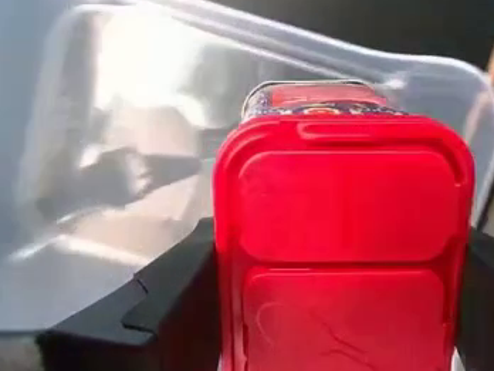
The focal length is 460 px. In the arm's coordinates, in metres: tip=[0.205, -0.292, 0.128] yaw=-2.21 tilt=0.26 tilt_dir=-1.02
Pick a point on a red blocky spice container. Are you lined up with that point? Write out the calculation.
Red blocky spice container: pixel (341, 257)
Going straight down, the gripper lands at: (330, 246)
Error right in the image ≈ -0.002 m
Error up in the image ≈ 0.004 m
Image right, in the arm's axes = (cos(yaw), sin(yaw)) = (cos(-2.21), sin(-2.21)) = (-0.597, -0.803)
Image up, in the arm's axes = (-sin(yaw), cos(yaw)) = (0.803, -0.597)
Move = error right × image right + error up × image up = -0.002 × (-0.597, -0.803) + 0.004 × (0.803, -0.597) = (0.004, -0.001) m
Target = tip + move = (0.205, -0.292) + (0.004, -0.001) = (0.209, -0.293) m
Distance to move = √(0.004² + (-0.001)²) = 0.004 m
Lined up (within 0.02 m)? 0.004 < 0.02, so yes
